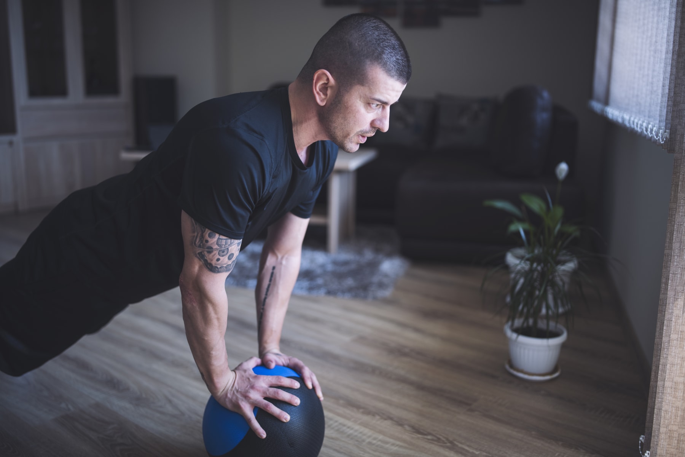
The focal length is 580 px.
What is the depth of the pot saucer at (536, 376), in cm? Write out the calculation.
Opposite edges: (505, 368), (560, 373)
True span ≈ 20.2 cm
Apparent span = √((560 - 505)² + (373 - 368)²) = 55 px
Depth = focal length · true span / apparent span = 580 · 20.2 / 55 = 213.0 cm
